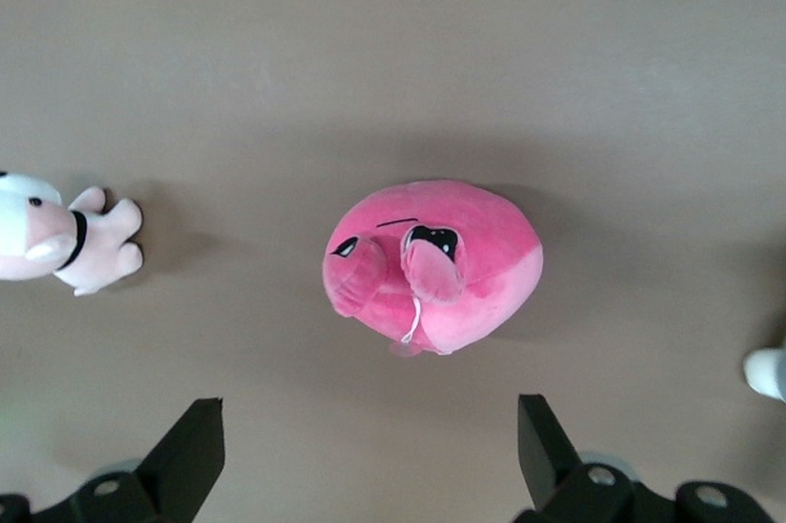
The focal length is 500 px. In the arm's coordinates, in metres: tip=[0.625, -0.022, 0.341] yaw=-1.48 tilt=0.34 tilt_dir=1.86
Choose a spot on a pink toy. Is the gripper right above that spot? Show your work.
Pink toy: pixel (433, 260)
Spot straight below the gripper: (483, 255)
Gap right in the image ≈ -0.021 m
Gap up in the image ≈ 0.008 m
Image right, in the arm's axes = (cos(yaw), sin(yaw)) = (cos(-1.48), sin(-1.48)) = (0.091, -0.996)
Image up, in the arm's axes = (-sin(yaw), cos(yaw)) = (0.996, 0.091)
Move = gap right * image right + gap up * image up = -0.021 * (0.091, -0.996) + 0.008 * (0.996, 0.091) = (0.006, 0.022) m
Goal = tip + move = (0.625, -0.022) + (0.006, 0.022) = (0.631, 0.000) m
Length of the move = sqrt(0.006^2 + 0.022^2) = 0.023 m
Lined up (within 0.02 m)? 0.023 >= 0.02, so no
